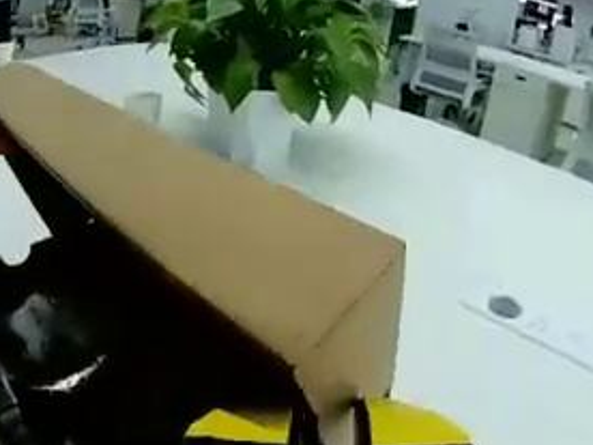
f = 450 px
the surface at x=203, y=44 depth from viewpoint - 60.9 centimetres
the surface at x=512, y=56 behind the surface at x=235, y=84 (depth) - 232.9 centimetres
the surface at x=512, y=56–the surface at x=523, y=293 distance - 300.6 centimetres
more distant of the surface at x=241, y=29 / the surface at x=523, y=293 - the surface at x=241, y=29
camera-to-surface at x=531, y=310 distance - 45.8 centimetres
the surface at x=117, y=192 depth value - 13.0 centimetres
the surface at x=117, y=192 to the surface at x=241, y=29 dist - 51.5 centimetres
